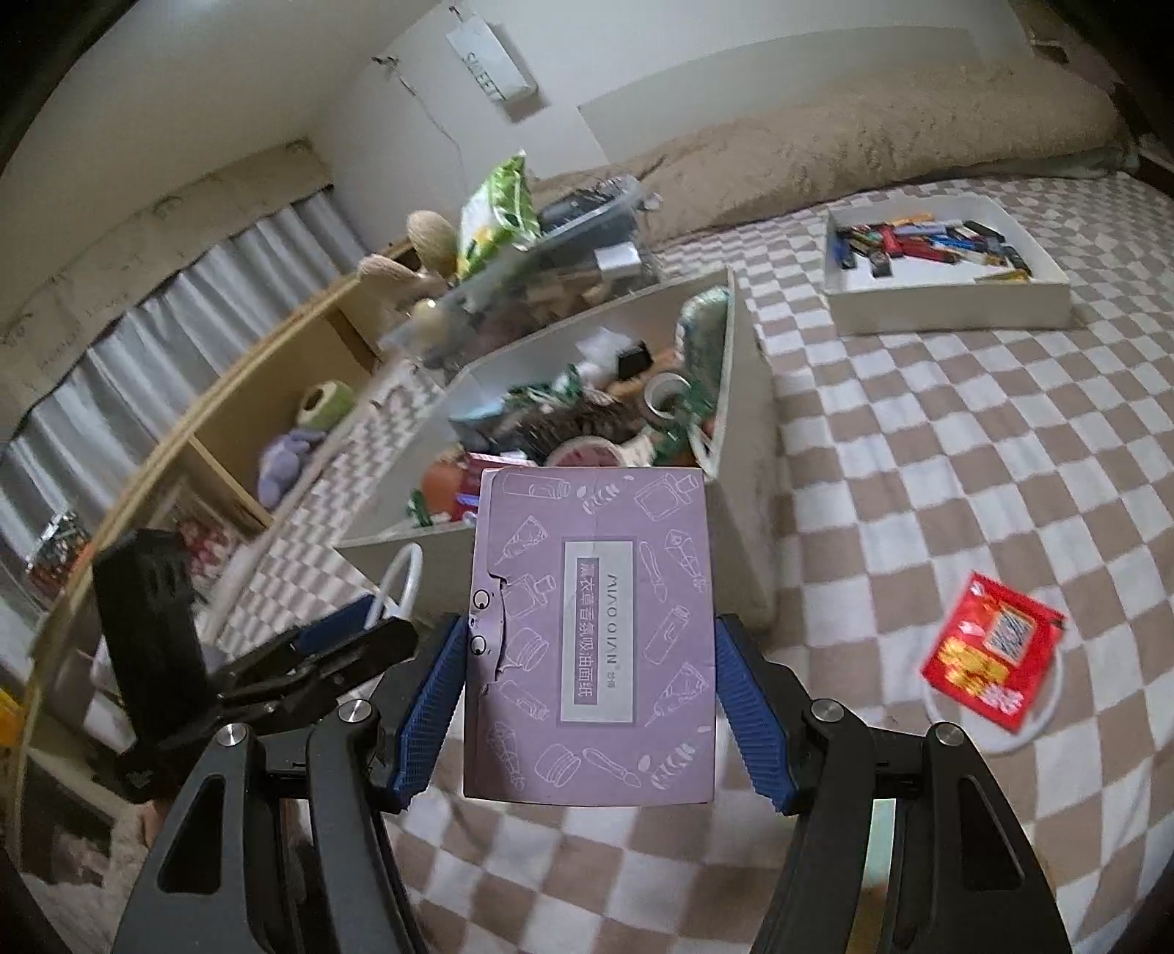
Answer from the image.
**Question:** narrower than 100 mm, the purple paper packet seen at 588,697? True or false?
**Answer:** True

